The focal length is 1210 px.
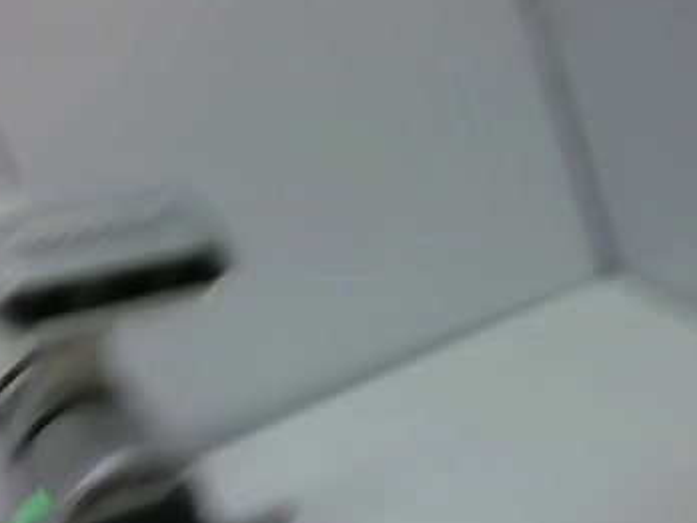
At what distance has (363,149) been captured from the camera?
0.924 metres

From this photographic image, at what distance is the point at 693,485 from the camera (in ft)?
2.287

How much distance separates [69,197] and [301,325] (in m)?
0.202

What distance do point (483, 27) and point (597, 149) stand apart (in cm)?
13.1

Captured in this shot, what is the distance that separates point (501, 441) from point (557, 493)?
0.273ft

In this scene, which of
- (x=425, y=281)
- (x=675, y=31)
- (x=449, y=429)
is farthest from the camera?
(x=425, y=281)

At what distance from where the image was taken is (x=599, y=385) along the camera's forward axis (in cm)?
83.9

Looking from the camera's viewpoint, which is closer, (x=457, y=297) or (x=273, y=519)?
(x=273, y=519)

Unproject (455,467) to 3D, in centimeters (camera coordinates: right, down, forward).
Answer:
(7.1, 13.7, 80.1)

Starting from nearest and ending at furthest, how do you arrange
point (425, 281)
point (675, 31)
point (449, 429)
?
point (675, 31) < point (449, 429) < point (425, 281)

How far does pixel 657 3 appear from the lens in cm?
75.7

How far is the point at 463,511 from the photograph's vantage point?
2.462ft

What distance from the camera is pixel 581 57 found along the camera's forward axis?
89.6cm

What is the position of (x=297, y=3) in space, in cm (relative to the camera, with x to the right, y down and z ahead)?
(-3.6, -18.5, 87.6)

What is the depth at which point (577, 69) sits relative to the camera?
2.999 ft

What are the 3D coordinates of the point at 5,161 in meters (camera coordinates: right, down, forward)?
(-0.234, -0.068, 0.854)

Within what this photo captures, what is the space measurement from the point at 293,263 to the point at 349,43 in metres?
0.172

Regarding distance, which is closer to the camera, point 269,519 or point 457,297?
point 269,519

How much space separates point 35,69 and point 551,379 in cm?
41.8

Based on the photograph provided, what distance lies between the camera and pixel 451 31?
91.6cm

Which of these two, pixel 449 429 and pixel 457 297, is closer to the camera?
pixel 449 429

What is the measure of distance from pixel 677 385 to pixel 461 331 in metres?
0.228

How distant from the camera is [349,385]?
3.208 feet
